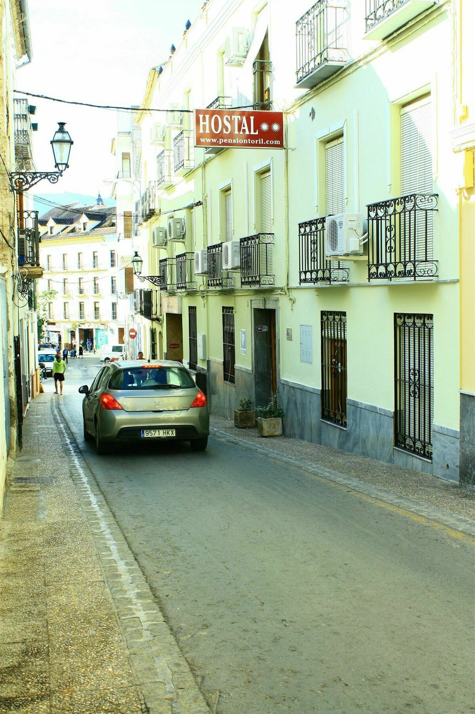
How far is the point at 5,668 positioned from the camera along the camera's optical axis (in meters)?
4.34

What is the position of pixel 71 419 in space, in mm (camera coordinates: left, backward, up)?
(4416, -20469, -1666)

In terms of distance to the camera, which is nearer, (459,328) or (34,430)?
(459,328)

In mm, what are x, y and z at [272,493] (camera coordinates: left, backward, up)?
(-410, -9070, -1605)

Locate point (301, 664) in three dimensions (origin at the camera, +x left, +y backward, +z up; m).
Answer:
(-0.36, -4.36, -1.74)

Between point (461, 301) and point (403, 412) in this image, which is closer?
point (461, 301)

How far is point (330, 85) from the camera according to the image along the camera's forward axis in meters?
13.0

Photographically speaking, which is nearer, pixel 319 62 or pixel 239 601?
pixel 239 601

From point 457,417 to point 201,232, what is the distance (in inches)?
582

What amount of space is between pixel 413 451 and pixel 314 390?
12.8ft

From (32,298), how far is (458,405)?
23.6 meters

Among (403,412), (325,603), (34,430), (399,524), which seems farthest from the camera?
(34,430)

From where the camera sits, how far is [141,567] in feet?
20.4

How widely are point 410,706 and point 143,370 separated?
28.9 feet

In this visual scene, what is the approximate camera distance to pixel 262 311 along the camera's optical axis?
59.2 feet

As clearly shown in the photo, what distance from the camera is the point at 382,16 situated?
10.6 metres

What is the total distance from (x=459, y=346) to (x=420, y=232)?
67.0 inches

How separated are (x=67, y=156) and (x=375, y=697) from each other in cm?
1249

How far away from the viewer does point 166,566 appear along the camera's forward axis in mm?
6227

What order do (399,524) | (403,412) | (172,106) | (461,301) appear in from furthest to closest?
(172,106) → (403,412) → (461,301) → (399,524)

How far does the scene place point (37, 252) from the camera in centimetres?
2083

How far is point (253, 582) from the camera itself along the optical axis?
577 cm

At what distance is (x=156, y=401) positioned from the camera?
468 inches
